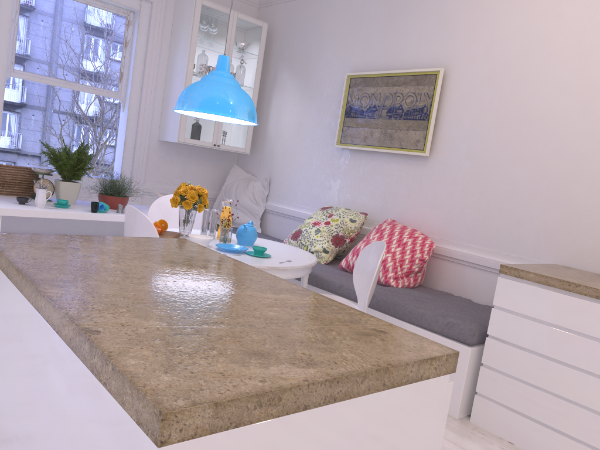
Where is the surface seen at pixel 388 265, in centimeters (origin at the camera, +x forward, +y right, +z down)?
(344, 59, 27)

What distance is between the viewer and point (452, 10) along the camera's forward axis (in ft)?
12.2

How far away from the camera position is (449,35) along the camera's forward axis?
3730 mm

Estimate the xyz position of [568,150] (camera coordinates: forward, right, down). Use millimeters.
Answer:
(3080, 1589, -439)

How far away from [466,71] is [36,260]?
3.18 m

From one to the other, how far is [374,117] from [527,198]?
1399 millimetres

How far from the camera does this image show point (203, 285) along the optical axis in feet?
4.18

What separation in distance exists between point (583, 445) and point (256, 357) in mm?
2118

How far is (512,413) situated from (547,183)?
4.61 ft

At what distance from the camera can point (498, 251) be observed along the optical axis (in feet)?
11.1

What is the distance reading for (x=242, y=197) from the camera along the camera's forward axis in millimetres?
5270

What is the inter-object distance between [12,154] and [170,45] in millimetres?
3663

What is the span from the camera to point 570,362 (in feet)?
7.73

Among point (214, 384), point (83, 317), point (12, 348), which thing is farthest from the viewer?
point (12, 348)

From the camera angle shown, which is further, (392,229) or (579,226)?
(392,229)

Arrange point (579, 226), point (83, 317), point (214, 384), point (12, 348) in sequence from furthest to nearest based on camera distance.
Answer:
point (579, 226) → point (12, 348) → point (83, 317) → point (214, 384)

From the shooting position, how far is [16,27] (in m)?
4.25

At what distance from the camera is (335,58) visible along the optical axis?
15.1ft

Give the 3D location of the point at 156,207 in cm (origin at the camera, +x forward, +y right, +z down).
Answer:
(389, -108, -13)

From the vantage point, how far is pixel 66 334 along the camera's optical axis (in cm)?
90

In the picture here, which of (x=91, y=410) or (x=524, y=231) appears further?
(x=524, y=231)

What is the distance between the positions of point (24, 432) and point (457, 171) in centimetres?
316

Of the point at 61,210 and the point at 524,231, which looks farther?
the point at 61,210
